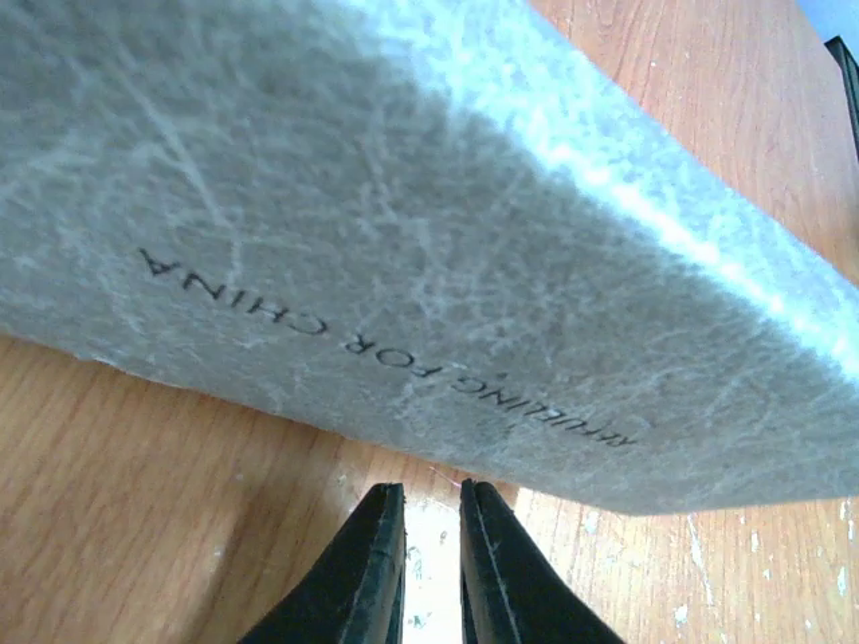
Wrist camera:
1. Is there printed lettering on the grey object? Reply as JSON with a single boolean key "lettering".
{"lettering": true}
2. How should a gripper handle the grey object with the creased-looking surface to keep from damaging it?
Grip it gently, without scraping or crushing it.
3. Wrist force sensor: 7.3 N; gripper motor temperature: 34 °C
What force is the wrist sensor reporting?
7.3 N
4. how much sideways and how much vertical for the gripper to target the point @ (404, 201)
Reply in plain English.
The end effector points straight at the point @ (404, 201) after shifting 2 mm left and 63 mm up.
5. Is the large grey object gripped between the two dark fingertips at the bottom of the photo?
No, it isn't.
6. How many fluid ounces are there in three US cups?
Three US cups equal 24 US fluid ounces.
